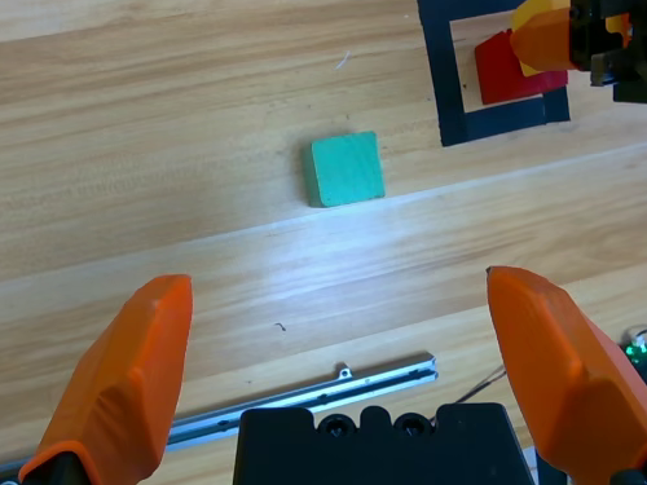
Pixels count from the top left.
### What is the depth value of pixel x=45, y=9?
In this image, the depth of pixel x=45, y=9 is roughly 30.3 cm.

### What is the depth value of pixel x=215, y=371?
In this image, the depth of pixel x=215, y=371 is roughly 33.8 cm.

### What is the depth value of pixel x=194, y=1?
In this image, the depth of pixel x=194, y=1 is roughly 32.0 cm.

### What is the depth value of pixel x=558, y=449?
In this image, the depth of pixel x=558, y=449 is roughly 10.1 cm.

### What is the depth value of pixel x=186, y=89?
In this image, the depth of pixel x=186, y=89 is roughly 32.3 cm.

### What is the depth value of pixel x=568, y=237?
In this image, the depth of pixel x=568, y=237 is roughly 38.4 cm.

